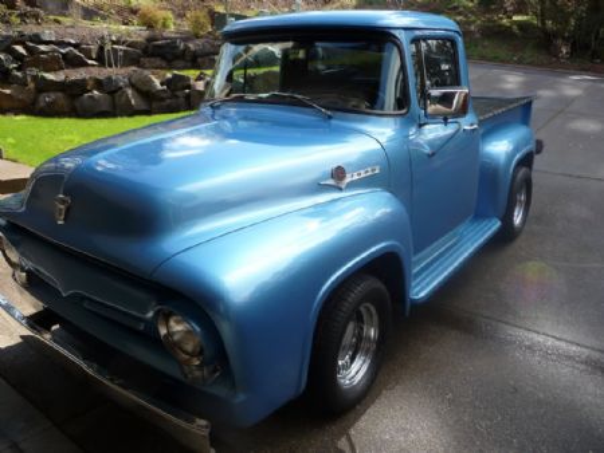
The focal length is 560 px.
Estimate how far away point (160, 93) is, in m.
8.984
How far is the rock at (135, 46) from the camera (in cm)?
1028.1
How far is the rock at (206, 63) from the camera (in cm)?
1093.8
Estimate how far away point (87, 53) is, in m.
9.656
